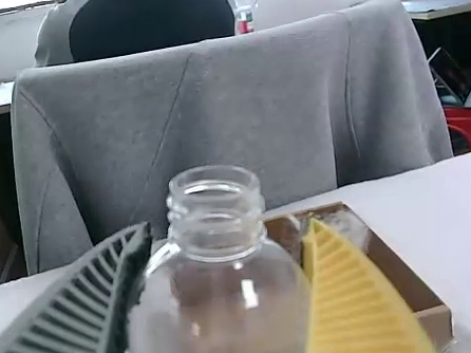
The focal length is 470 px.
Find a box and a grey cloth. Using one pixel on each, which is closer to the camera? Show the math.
Box: pixel (410, 280), depth ≈ 36.1 cm
Grey cloth: pixel (322, 103), depth ≈ 55.5 cm
Depths: 36.1 < 55.5
Closer to the camera: box
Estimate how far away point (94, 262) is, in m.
0.104
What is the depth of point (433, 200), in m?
0.538
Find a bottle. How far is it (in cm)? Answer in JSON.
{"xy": [220, 314], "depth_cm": 10.3}
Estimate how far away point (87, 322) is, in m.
0.089
